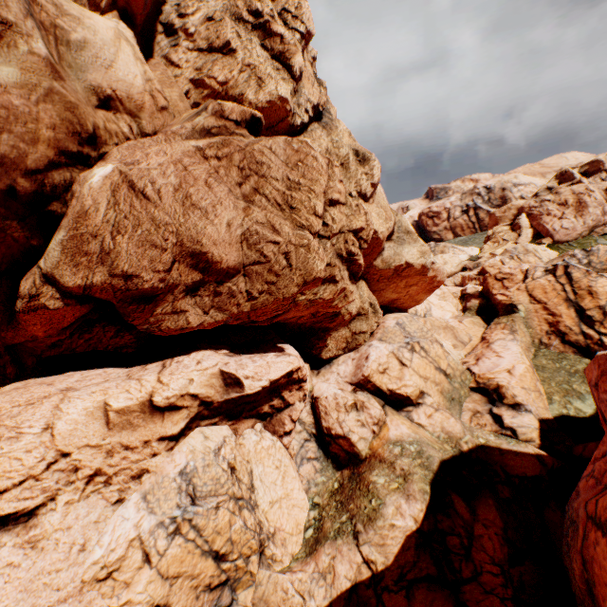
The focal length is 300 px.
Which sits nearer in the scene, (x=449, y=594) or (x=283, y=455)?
(x=449, y=594)

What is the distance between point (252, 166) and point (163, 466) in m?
12.1

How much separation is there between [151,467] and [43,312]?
22.3 ft

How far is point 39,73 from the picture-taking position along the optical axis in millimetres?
9219

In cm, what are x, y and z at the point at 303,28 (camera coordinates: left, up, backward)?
(-3, 1528, -1689)

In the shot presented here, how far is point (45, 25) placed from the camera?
959 centimetres

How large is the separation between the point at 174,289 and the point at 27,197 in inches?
196

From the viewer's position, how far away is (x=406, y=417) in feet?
56.2

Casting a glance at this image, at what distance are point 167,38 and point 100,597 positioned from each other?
22926 mm

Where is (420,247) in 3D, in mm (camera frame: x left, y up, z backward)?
(-7731, 3725, -20031)

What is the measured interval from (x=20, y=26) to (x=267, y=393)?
50.8 ft

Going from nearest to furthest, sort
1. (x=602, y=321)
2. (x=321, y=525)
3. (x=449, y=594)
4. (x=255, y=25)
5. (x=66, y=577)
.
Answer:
(x=66, y=577), (x=449, y=594), (x=321, y=525), (x=255, y=25), (x=602, y=321)

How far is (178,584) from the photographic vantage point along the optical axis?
10133 mm

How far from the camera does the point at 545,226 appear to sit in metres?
34.3

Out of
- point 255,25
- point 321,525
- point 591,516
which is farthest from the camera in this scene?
point 255,25

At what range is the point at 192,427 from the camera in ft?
41.1

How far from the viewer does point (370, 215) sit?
53.9ft

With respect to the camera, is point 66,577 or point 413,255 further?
point 413,255

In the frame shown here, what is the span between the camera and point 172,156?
11289 millimetres

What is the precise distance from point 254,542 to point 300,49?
2442 cm

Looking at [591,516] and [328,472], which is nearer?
[591,516]

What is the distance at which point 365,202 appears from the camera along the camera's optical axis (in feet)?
58.5

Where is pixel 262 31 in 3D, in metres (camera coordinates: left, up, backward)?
(2.16, 14.20, -15.86)
